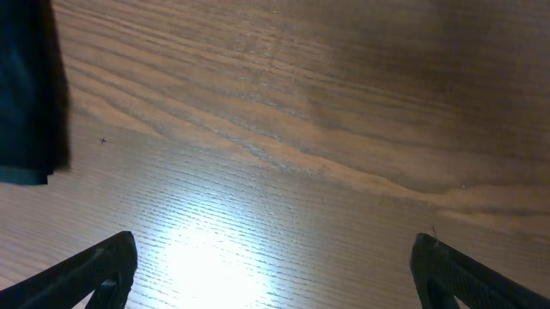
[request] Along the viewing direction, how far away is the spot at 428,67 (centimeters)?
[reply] 22.6 cm
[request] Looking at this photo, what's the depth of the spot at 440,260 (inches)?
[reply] 3.1 in
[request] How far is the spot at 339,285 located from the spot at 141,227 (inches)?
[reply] 7.3 in
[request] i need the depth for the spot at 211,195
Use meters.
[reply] 0.248 m
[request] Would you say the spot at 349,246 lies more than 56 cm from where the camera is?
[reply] Nope
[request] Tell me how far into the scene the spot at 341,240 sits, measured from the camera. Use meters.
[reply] 0.240 m
